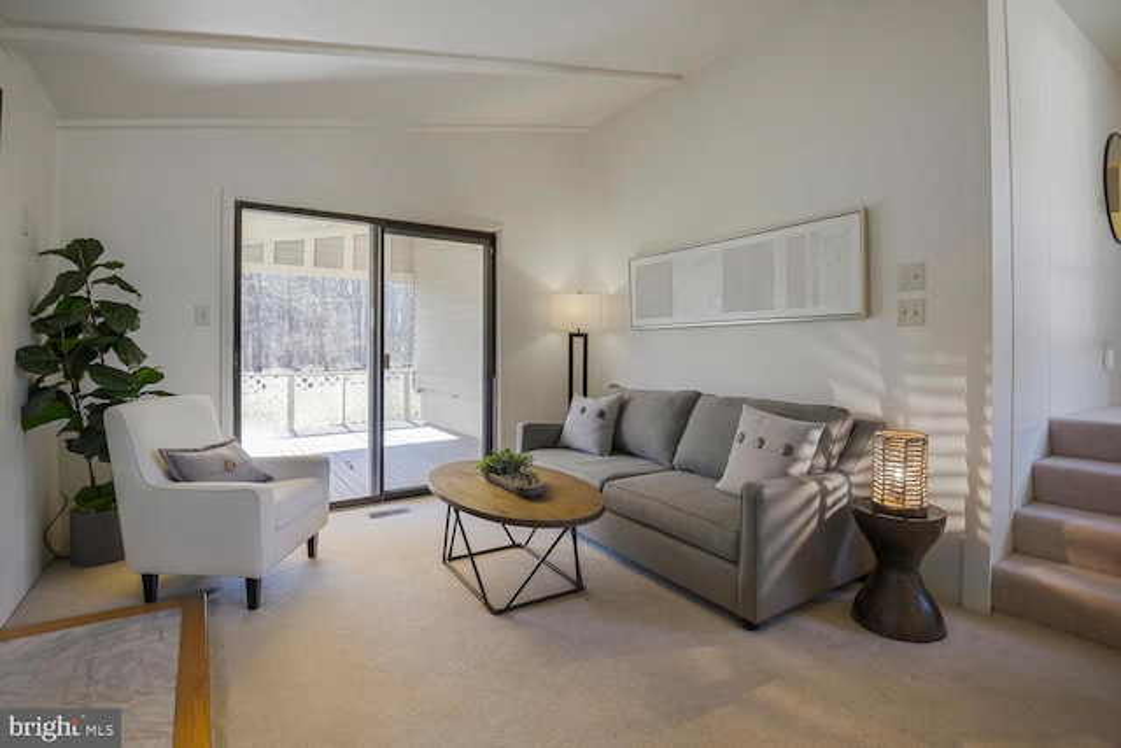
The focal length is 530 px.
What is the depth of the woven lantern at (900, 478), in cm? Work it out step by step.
Opposite edges: (900, 429), (900, 516)
Physical size ≈ 35.3 cm
Size in the image = 516 - 429 = 87 px
Depth = focal length × physical size / size in the image = 530 × 35.3 / 87 = 215.0 cm
